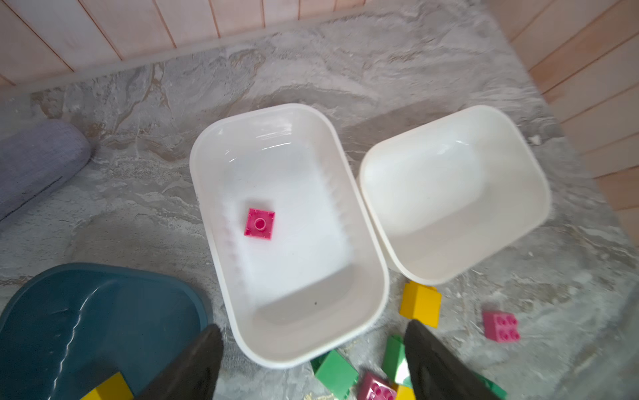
1. I'd like to know the distance between the spot at 399,175 and the empty white tub at 449,193. [centimetres] Digits only.
8.4
2. What's the z-distance of the spot at 273,216 from the camera, in centimetres? Digits only.
27.2
3. Is the empty white tub at 449,193 nearer than 58 centimeters to the camera or not? Yes or no?
Yes
4. What is the Euclidean distance between the spot at 479,268 and the spot at 280,268, in centimetres? Digits only.
28.7
5. Camera distance of the spot at 479,268, in centimetres? Digits only.
32.5
6. The spot at 399,175 further away than the spot at 280,268? Yes or no?
Yes
